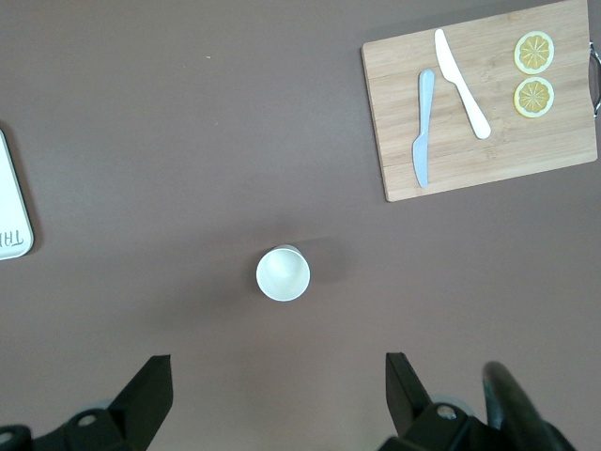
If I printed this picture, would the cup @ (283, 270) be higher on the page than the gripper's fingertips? yes
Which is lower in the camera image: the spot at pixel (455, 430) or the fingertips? the spot at pixel (455, 430)
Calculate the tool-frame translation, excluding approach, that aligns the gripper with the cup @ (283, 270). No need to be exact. 0.02 meters to the left / 0.06 meters down
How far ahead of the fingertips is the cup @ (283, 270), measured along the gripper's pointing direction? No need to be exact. 0.42 meters
